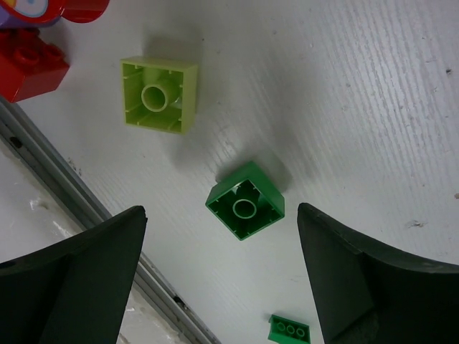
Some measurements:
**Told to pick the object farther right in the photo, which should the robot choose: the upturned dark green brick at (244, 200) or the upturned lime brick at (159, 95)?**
the upturned dark green brick

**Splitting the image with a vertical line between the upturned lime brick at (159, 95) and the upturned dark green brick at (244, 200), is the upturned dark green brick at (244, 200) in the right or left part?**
right

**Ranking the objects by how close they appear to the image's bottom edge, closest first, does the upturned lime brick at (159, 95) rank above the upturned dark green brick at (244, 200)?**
no

